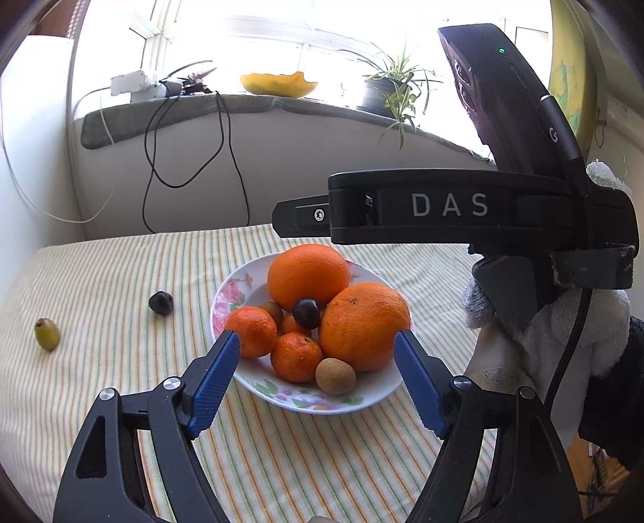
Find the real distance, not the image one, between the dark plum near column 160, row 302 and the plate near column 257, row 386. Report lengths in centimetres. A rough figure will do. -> 13 centimetres.
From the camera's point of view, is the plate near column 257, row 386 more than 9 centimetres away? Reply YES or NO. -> YES.
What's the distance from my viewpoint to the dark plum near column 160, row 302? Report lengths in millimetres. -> 200 millimetres.
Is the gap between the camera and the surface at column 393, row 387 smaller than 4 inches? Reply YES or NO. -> NO.
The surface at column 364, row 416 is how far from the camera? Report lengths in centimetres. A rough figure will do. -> 17 centimetres.
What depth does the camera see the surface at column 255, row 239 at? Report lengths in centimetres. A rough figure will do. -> 33 centimetres.
